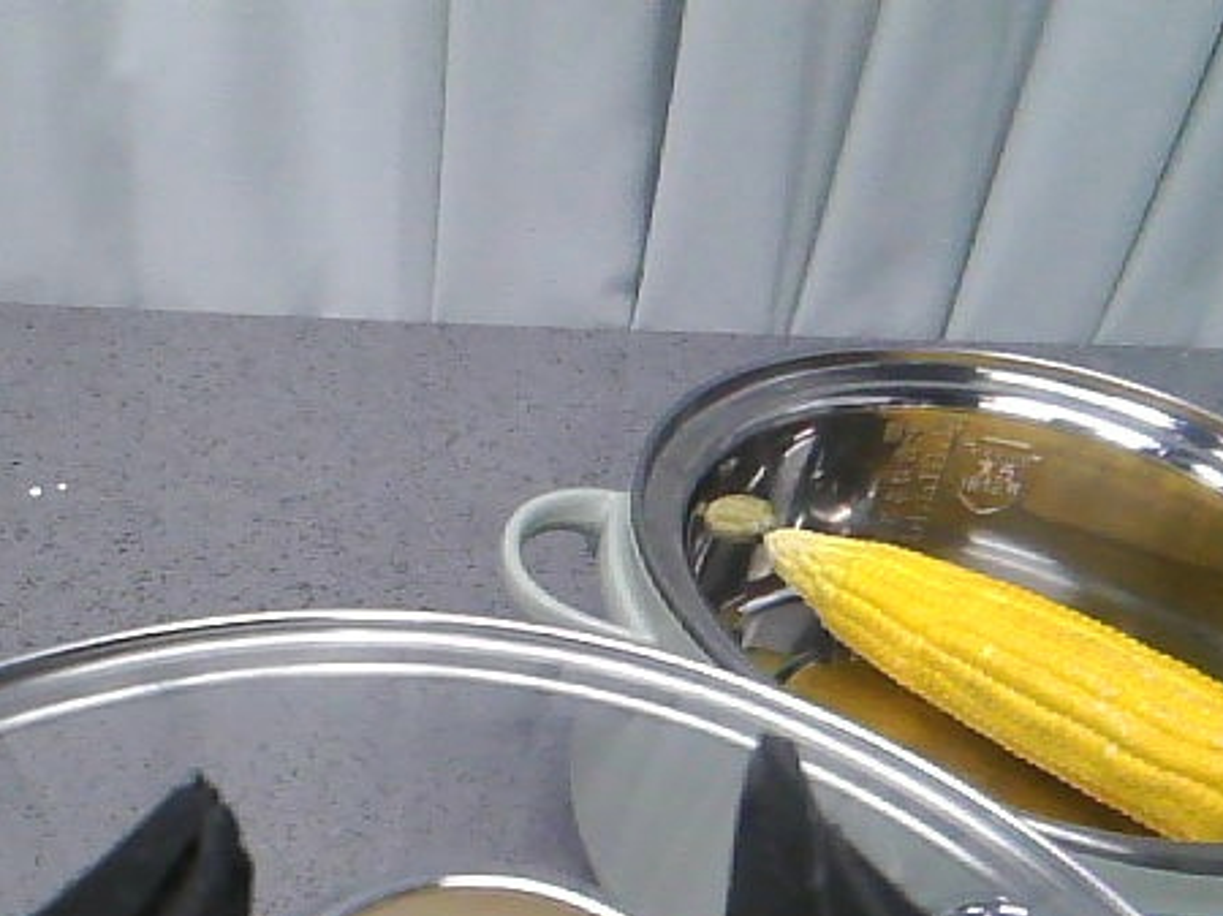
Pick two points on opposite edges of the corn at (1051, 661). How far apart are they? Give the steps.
Physical span ≈ 4.8 cm
Edges: (1008, 748), (1076, 612)
Span in pixels = √((1076 − 1008)² + (748 − 612)²) = 152 px
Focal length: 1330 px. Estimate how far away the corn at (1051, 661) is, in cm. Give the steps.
Depth = focal length × physical span ÷ span in pixels = 1330 × 4.8 ÷ 152 = 42.0 cm
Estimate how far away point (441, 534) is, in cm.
59.3
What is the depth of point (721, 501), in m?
0.422
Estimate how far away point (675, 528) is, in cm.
37.3
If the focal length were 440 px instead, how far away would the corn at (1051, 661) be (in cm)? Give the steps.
Depth = focal length × physical span ÷ span in pixels = 440 × 4.8 ÷ 152 = 13.9 cm
